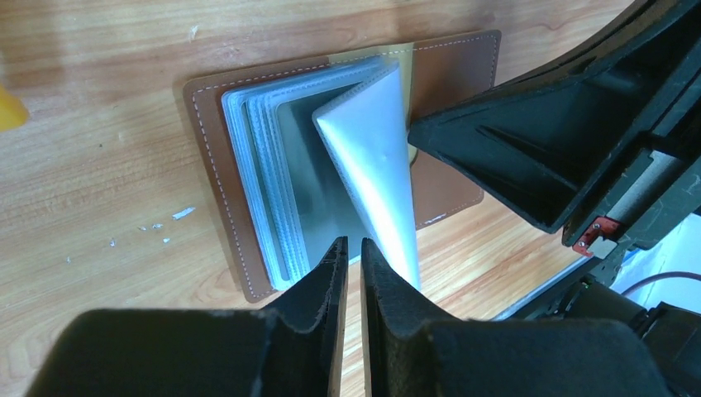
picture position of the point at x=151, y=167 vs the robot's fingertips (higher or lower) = higher
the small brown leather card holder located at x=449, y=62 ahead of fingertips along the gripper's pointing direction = 0.091 meters
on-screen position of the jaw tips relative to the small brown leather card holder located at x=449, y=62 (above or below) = below
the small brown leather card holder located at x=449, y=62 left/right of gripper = right
